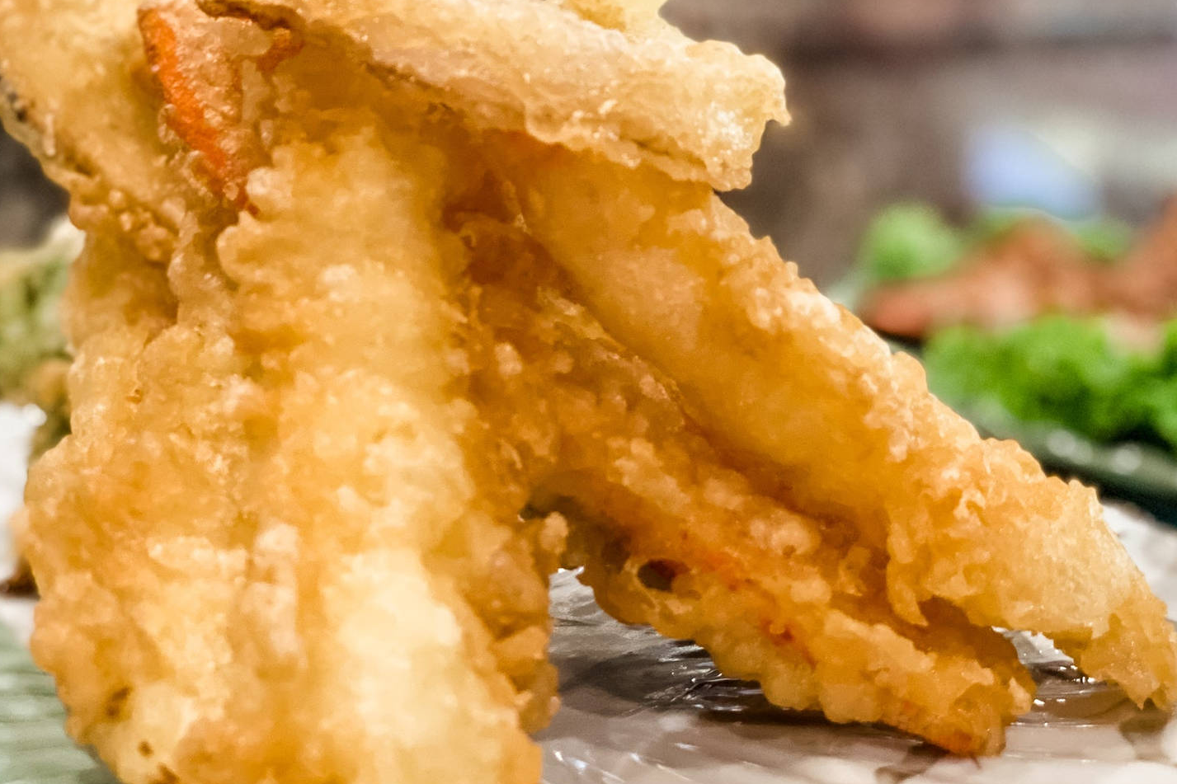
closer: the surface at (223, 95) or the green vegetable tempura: The surface at (223, 95)
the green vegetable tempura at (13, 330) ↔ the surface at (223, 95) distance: 10.5 centimetres
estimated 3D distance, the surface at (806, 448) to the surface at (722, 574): 1.7 centimetres
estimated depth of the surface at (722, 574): 19.9 centimetres
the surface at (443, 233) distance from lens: 19.4 centimetres
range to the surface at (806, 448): 20.2 centimetres
